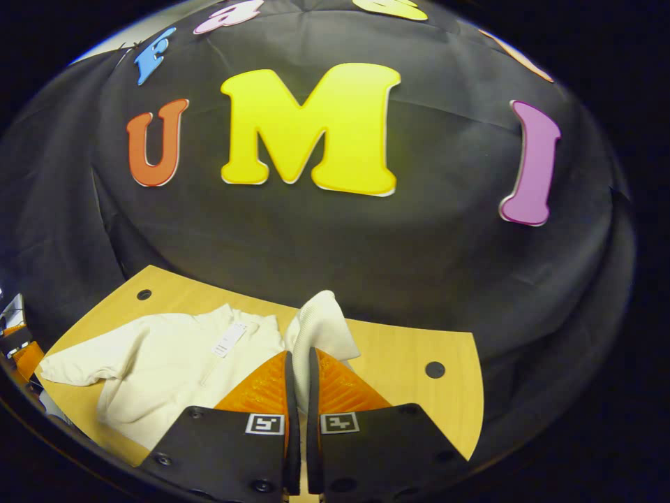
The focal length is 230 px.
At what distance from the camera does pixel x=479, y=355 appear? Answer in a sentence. The range from the camera to pixel x=479, y=355 is 57.1 cm.
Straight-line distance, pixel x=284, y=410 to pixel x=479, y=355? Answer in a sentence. The estimated distance from pixel x=479, y=355 to pixel x=284, y=410 is 79.4 cm.
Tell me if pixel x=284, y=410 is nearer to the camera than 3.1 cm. no
